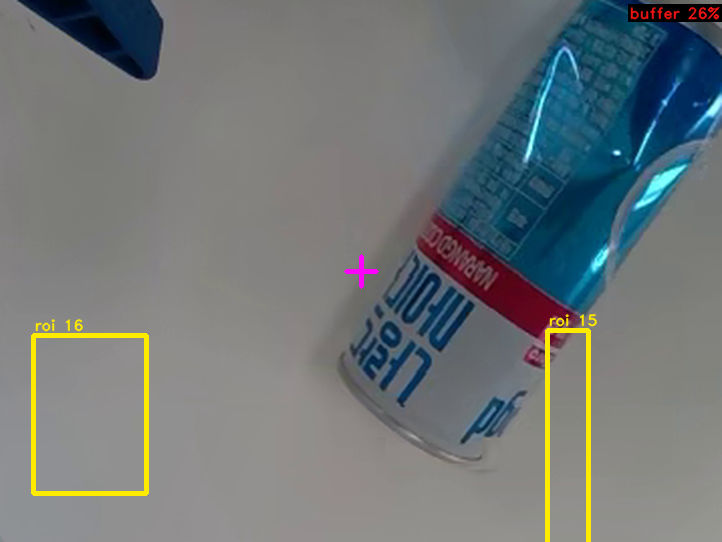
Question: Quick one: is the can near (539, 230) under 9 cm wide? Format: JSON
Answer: {"result": true}

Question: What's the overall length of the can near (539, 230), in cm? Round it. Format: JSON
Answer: {"result_cm": 13}

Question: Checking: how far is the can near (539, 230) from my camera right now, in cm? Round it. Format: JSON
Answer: {"result_cm": 20}

